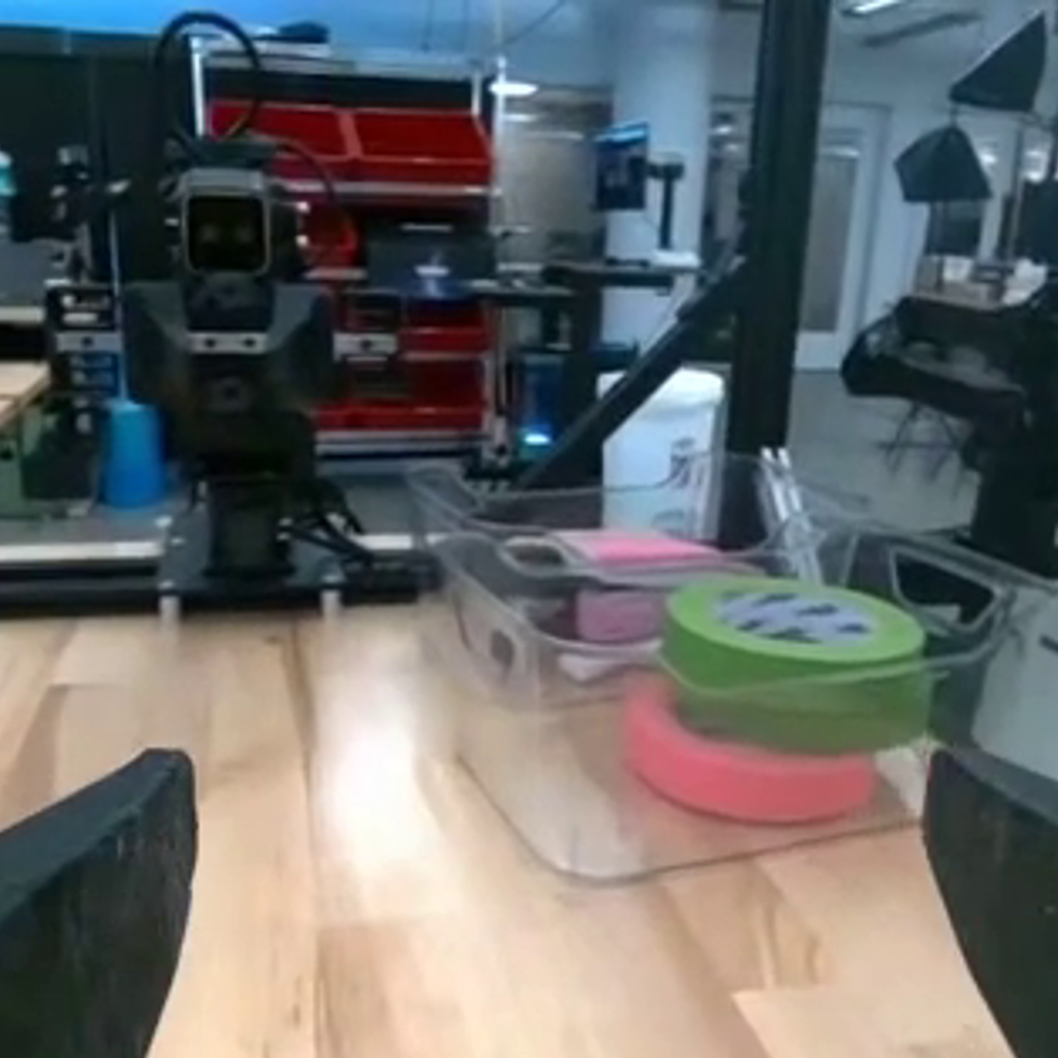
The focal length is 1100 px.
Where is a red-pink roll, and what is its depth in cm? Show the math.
Location: (732, 780)
Opposite edges: (623, 724), (854, 810)
Span in pixels = √((854 − 623)² + (810 − 724)²) = 246 px
Real span ≈ 11.4 cm
Depth = focal length × real span / span in pixels = 1100 × 11.4 / 246 = 51.0 cm
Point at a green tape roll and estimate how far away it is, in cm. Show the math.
Location: (793, 655)
Opposite edges: (665, 651), (926, 681)
Span in pixels = √((926 − 665)² + (681 − 651)²) = 263 px
Real span ≈ 11.9 cm
Depth = focal length × real span / span in pixels = 1100 × 11.9 / 263 = 49.8 cm
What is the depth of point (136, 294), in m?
0.545
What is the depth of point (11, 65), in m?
4.449
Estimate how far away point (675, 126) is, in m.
4.779
